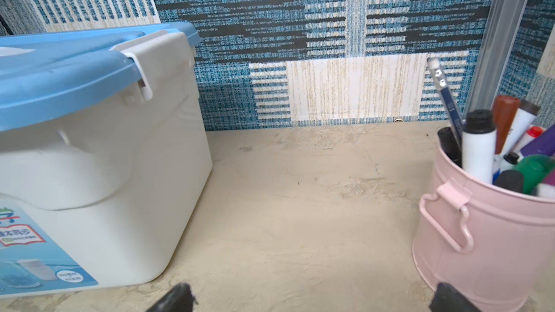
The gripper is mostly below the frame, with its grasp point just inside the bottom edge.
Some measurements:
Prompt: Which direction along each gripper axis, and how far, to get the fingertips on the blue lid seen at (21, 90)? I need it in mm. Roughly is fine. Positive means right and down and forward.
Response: (-136, -62, 58)

